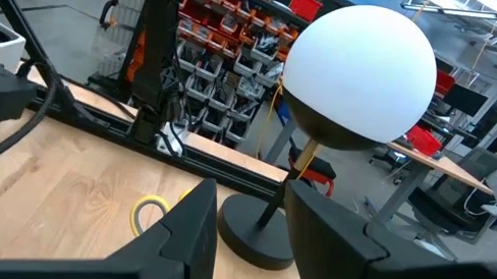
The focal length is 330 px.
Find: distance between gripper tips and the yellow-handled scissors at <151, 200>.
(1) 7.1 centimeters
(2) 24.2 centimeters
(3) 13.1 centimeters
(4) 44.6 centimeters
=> 4
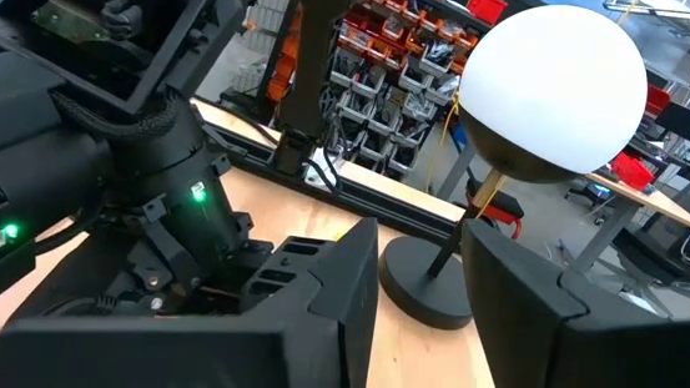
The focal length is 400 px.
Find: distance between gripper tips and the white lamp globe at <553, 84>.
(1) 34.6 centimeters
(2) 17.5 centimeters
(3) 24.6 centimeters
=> 1
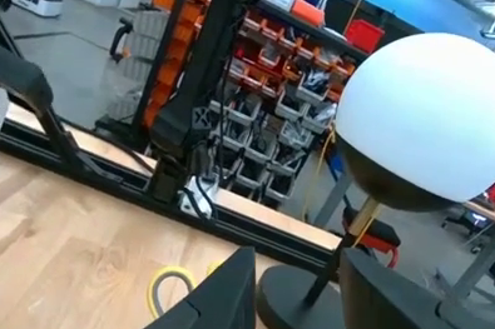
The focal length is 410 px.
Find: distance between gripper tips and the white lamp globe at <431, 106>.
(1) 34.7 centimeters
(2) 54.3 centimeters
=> 1
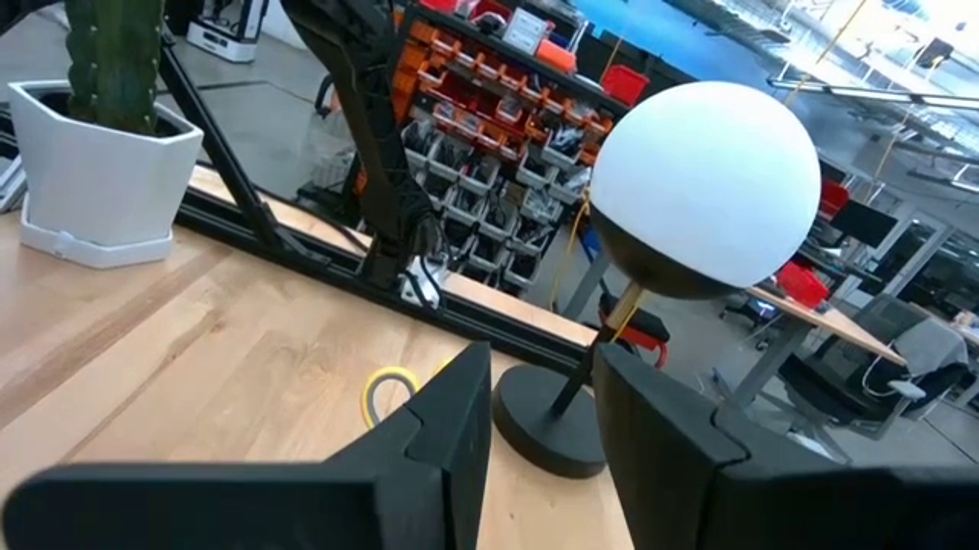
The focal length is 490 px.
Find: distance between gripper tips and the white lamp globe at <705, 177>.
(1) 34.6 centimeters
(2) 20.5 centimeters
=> 1
